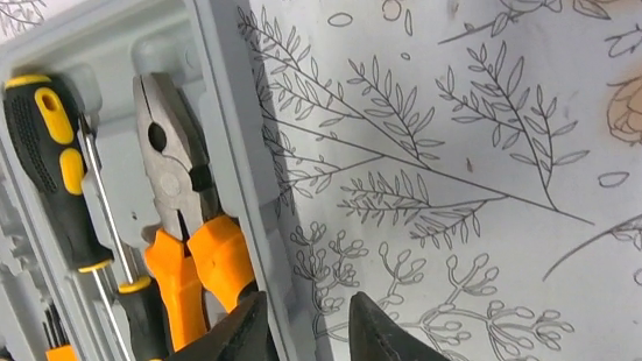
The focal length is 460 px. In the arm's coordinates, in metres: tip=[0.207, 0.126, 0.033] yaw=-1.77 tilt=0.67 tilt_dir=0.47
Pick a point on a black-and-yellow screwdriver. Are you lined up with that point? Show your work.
Black-and-yellow screwdriver: pixel (40, 106)
Spot straight below the gripper: (339, 271)
Gap right in the picture: about -0.119 m
Gap up in the picture: about 0.059 m
Picture right, in the arm's axes = (cos(yaw), sin(yaw)) = (cos(-1.77), sin(-1.77)) = (-0.198, -0.980)
Picture up, in the arm's axes = (-sin(yaw), cos(yaw)) = (0.980, -0.198)
Move = gap right * picture right + gap up * picture up = -0.119 * (-0.198, -0.980) + 0.059 * (0.980, -0.198) = (0.081, 0.105) m
Target = tip + move = (0.207, 0.126) + (0.081, 0.105) = (0.288, 0.231) m
Distance to move = sqrt(0.081^2 + 0.105^2) = 0.133 m
Lined up (within 0.02 m)? 0.133 >= 0.02, so no
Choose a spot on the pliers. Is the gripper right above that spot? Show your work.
Pliers: pixel (197, 254)
Spot straight below the gripper: (339, 271)
Gap right in the picture: about -0.046 m
Gap up in the picture: about 0.008 m
Picture right, in the arm's axes = (cos(yaw), sin(yaw)) = (cos(-1.77), sin(-1.77)) = (-0.198, -0.980)
Picture up, in the arm's axes = (-sin(yaw), cos(yaw)) = (0.980, -0.198)
Move = gap right * picture right + gap up * picture up = -0.046 * (-0.198, -0.980) + 0.008 * (0.980, -0.198) = (0.017, 0.043) m
Target = tip + move = (0.207, 0.126) + (0.017, 0.043) = (0.224, 0.169) m
Distance to move = sqrt(0.017^2 + 0.043^2) = 0.046 m
Lined up (within 0.02 m)? 0.046 >= 0.02, so no
